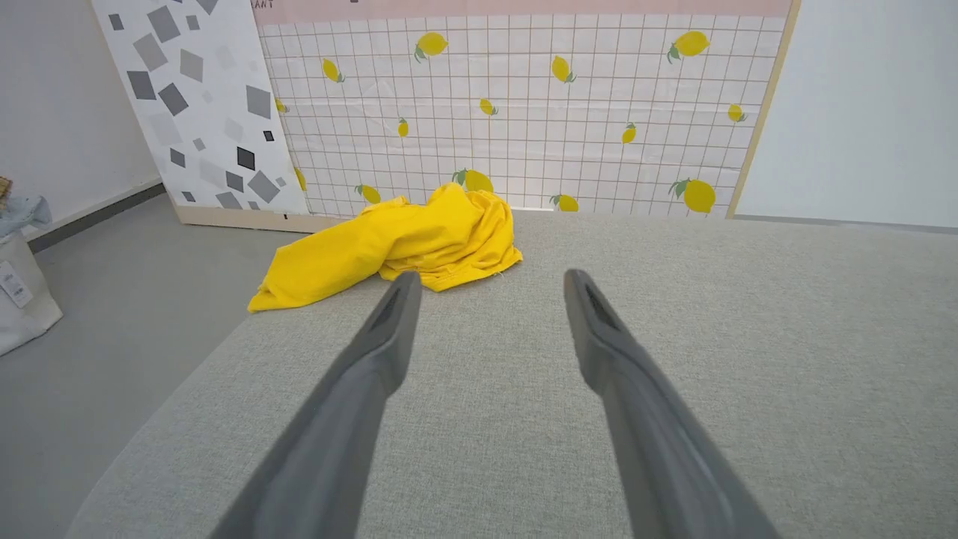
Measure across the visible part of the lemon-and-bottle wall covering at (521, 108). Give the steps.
Actual size ≈ 121.0 cm
Endpoints: (280, 108), (760, 108)
Size in the image = 760 - 280 = 480 px
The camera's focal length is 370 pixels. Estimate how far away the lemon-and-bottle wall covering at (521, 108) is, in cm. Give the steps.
Depth = focal length × actual size / size in the image = 370 × 121.0 / 480 = 93.3 cm
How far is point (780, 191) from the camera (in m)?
1.05
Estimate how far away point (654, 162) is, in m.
0.91
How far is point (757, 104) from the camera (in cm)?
80.5
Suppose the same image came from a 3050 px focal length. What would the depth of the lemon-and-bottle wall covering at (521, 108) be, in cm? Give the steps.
Depth = focal length × actual size / size in the image = 3050 × 121.0 / 480 = 768.9 cm
